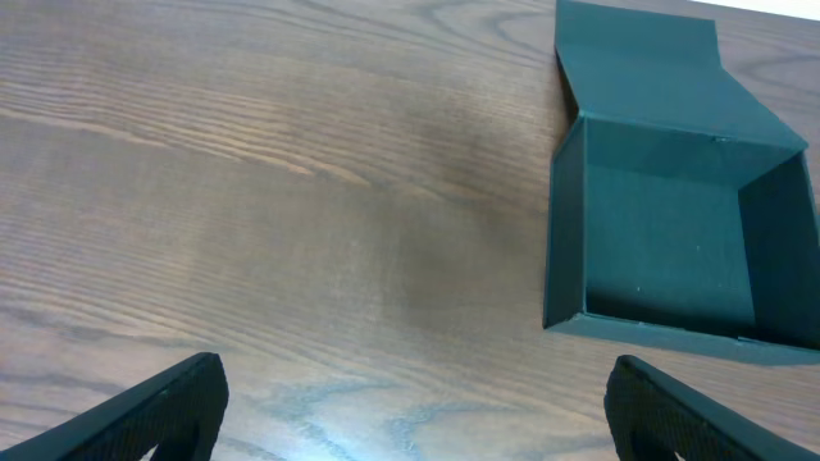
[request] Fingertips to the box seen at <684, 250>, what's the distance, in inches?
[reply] Approximately 16.3 inches
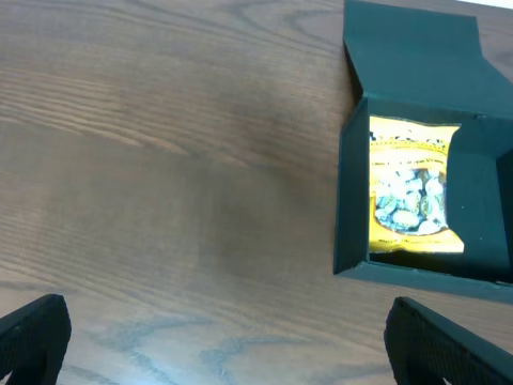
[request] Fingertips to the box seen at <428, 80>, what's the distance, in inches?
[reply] Approximately 17.2 inches
